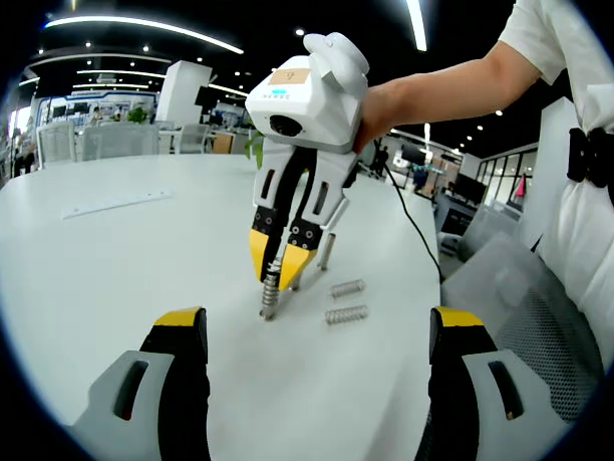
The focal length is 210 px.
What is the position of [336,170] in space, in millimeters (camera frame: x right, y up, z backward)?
(22, 44, -151)

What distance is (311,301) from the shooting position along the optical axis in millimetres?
250

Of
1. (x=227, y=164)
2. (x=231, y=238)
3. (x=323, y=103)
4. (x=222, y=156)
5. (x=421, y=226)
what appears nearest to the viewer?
(x=323, y=103)

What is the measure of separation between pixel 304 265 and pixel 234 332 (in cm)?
9.8

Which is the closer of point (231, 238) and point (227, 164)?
point (231, 238)

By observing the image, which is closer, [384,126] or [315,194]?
[315,194]

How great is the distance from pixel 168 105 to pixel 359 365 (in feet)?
20.40

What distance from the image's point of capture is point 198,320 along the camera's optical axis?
0.09 metres

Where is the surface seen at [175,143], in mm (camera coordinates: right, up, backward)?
(-1875, 1201, -2393)

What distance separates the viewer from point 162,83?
4043 millimetres

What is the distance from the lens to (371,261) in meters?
0.38

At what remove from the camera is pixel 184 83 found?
12.946 feet

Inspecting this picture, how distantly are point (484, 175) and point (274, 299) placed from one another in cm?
658.4

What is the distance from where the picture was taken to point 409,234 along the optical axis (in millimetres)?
590

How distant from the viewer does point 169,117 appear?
4.11m

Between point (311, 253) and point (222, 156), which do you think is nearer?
point (311, 253)

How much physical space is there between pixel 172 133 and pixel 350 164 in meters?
3.05

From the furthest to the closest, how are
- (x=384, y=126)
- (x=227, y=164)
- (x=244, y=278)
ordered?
(x=227, y=164), (x=244, y=278), (x=384, y=126)

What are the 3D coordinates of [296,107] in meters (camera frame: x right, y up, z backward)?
(-0.006, 0.065, -0.100)

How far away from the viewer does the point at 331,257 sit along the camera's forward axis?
1.181 ft

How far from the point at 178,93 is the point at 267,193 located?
6202 mm

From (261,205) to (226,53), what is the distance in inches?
226.00

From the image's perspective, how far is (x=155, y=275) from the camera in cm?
20.6
